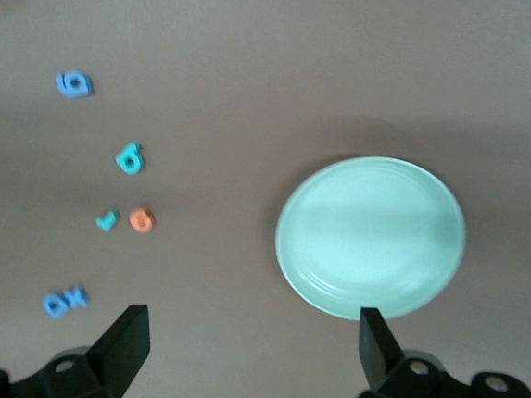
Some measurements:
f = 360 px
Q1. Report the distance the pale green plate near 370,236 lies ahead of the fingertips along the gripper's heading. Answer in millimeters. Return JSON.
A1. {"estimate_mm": 239}

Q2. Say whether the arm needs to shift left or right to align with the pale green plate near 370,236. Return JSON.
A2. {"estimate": "right"}

